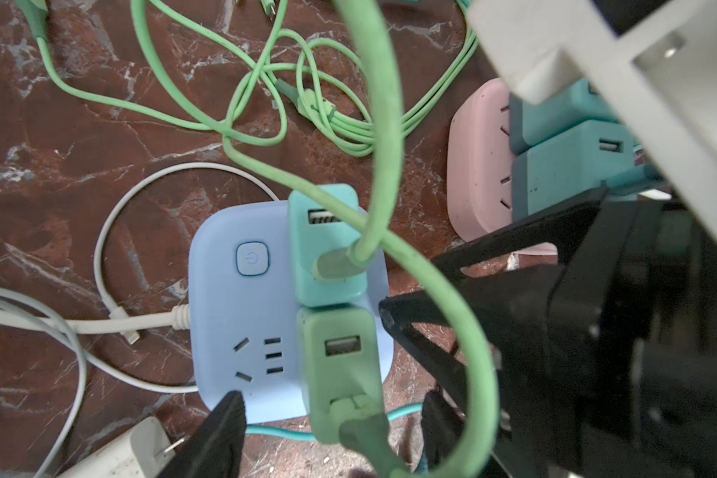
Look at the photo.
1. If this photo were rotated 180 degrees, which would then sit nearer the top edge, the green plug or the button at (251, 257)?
the green plug
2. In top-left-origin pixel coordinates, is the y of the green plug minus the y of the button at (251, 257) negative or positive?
positive
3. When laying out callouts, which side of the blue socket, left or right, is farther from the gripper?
left
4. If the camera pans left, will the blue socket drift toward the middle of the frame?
yes
